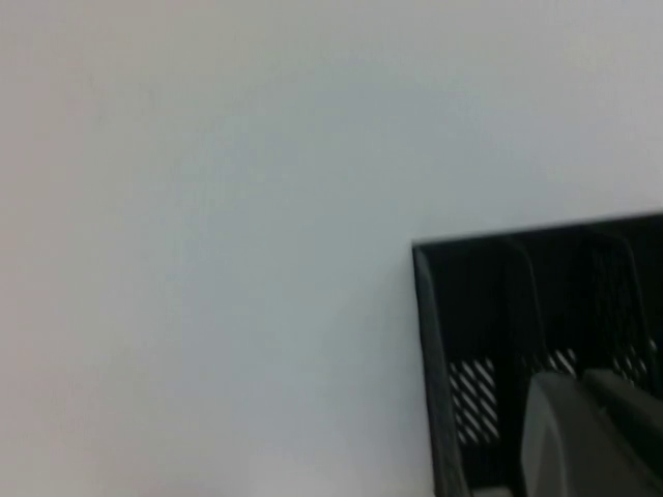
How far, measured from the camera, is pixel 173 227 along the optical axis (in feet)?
1.930

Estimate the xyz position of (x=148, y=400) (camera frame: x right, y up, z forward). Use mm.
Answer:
(-176, -142, 620)

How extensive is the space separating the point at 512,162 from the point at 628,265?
13.6cm

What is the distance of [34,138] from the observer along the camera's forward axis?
57.3 cm

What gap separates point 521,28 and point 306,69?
197mm

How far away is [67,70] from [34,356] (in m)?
0.272

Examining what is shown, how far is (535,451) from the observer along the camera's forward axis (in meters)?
0.110

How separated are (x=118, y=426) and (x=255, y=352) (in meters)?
0.155

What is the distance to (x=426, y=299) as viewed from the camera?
1.784 feet

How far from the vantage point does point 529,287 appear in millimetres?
546

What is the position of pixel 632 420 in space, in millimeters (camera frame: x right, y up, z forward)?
(44, -24, 92)

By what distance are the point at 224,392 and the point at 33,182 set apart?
0.267 meters

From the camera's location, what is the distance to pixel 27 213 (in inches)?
23.03

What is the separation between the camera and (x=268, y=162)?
57.8 centimetres

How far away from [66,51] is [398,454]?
49.7 centimetres

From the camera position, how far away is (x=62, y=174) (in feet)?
1.899

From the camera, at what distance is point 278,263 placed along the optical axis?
0.596m

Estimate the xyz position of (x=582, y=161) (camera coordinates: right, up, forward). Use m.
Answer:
(0.238, 0.090, 0.589)
